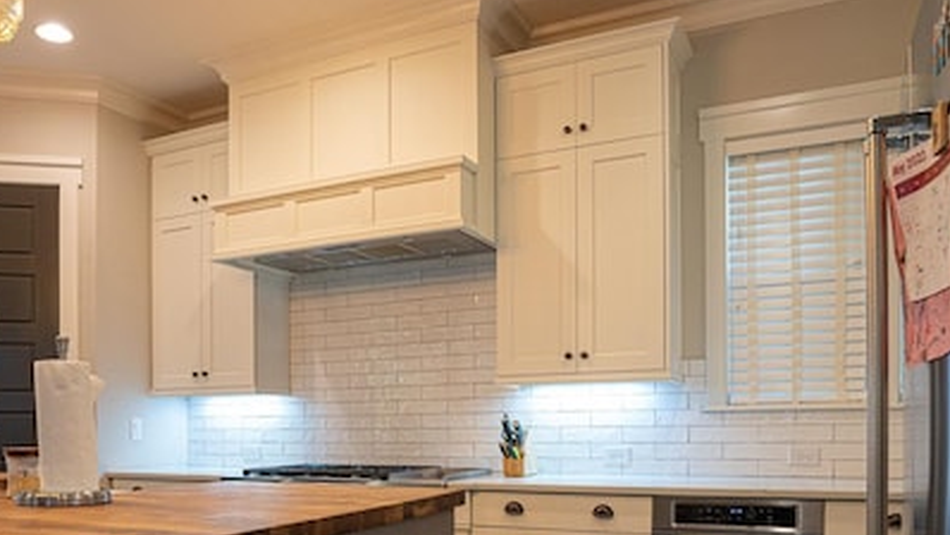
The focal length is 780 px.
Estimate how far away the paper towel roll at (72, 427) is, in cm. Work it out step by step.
Edges: (67, 359), (73, 493)
Physical size ≈ 28.8 cm
Size in the image = √((73 - 67)² + (493 - 359)²) = 134 px
Depth = focal length · physical size / size in the image = 780 · 28.8 / 134 = 167.6 cm
